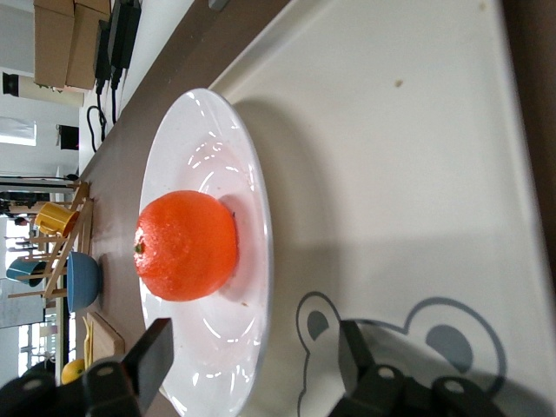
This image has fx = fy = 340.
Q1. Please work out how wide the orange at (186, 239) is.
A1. 0.063 m.

